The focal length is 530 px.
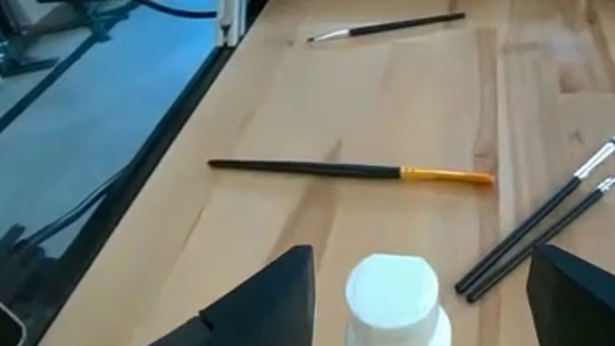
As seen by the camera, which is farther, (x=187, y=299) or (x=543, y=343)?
(x=187, y=299)

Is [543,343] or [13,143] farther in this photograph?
[13,143]

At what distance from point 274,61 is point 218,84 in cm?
5.1

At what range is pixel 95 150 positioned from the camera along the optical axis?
1888 millimetres

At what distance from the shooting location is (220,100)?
425mm

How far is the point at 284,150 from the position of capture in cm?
36.5

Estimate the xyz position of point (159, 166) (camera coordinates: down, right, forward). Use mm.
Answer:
(-5, -97, 375)

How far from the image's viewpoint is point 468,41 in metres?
0.428

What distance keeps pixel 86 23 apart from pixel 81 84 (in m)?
0.611

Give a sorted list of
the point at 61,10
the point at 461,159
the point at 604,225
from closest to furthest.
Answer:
the point at 604,225, the point at 461,159, the point at 61,10

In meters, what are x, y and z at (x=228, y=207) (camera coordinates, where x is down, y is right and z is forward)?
(0.021, -0.046, 0.333)

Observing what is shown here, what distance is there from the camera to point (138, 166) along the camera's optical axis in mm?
379

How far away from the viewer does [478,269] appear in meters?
0.258

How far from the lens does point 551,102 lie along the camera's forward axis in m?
0.351

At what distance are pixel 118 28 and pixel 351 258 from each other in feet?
8.528

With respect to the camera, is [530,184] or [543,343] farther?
[530,184]

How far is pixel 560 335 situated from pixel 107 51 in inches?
102.04

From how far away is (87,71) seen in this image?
234.5cm

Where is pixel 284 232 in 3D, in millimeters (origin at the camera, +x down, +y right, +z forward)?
(34, -12, 309)

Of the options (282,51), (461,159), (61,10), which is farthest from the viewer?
(61,10)

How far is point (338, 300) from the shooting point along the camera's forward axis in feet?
0.874

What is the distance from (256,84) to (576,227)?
0.874ft

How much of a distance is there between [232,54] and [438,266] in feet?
0.954
